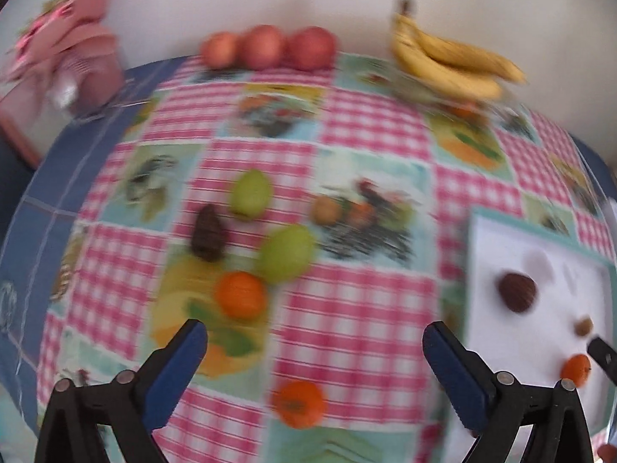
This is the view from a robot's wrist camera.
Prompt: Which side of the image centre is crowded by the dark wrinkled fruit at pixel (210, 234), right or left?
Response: Left.

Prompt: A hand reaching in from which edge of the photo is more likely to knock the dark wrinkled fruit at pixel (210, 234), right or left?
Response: Left.

